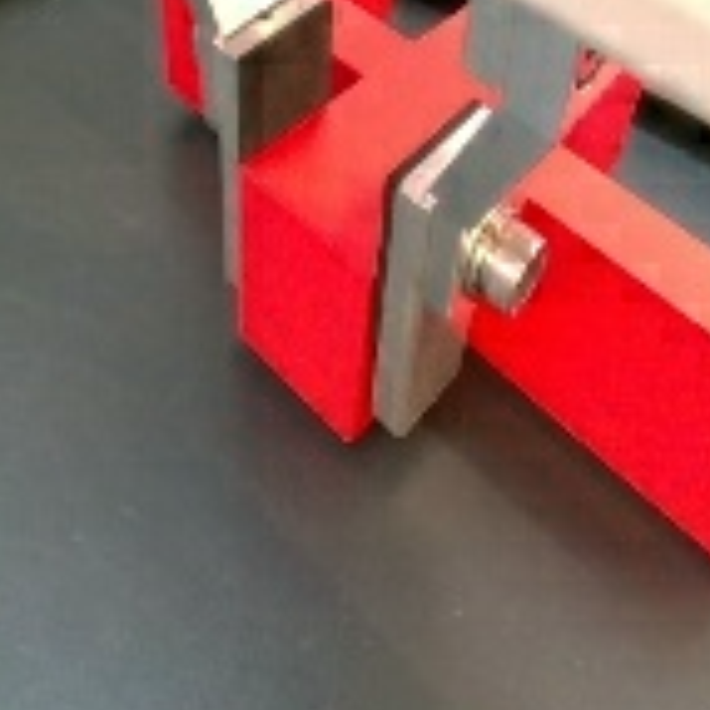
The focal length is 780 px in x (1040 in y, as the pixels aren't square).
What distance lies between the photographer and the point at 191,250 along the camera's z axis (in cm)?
17.6

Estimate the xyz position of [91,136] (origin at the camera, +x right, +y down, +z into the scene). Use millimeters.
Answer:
(-66, -41, 196)

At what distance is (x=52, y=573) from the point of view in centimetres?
12.6

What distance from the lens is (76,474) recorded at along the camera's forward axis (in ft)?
0.454

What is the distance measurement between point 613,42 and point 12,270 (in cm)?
13.5

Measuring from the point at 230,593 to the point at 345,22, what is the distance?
0.101m

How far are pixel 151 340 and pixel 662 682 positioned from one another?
107mm

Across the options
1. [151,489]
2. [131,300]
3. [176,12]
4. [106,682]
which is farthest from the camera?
[176,12]

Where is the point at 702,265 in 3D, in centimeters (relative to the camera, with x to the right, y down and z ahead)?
(6.2, -1.2, 14.7)

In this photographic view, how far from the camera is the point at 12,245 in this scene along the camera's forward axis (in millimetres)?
171

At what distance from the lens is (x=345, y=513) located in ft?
0.461

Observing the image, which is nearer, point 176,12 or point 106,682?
point 106,682

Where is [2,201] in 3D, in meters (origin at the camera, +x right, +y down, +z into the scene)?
(-0.083, -0.027, 0.179)

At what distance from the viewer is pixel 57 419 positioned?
145mm

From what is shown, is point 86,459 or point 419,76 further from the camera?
point 419,76

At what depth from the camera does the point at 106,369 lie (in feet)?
0.504

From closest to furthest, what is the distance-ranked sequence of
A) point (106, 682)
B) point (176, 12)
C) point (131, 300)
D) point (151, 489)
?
point (106, 682), point (151, 489), point (131, 300), point (176, 12)

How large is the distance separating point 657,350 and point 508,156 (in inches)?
1.78

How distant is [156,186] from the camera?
0.188 m

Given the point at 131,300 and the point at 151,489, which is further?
the point at 131,300

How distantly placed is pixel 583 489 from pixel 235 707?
0.073 metres

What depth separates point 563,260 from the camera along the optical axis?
0.497 feet

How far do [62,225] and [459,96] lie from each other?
90mm
